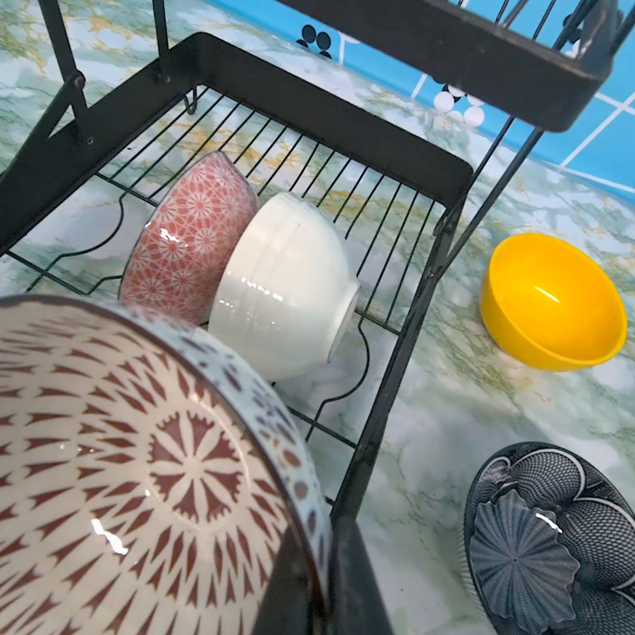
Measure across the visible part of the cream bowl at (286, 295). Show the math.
Actual size ≈ 8.2 cm
Edges: (229, 259), (348, 326)
Apparent size = √((348 - 229)² + (326 - 259)²) = 137 px
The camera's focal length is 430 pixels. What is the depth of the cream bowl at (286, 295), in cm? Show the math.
Depth = focal length × actual size / apparent size = 430 × 8.2 / 137 = 25.7 cm
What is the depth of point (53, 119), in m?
0.291
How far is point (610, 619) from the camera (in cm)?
24.4
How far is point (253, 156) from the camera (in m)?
0.427
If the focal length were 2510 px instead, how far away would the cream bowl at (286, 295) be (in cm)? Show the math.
Depth = focal length × actual size / apparent size = 2510 × 8.2 / 137 = 150.2 cm
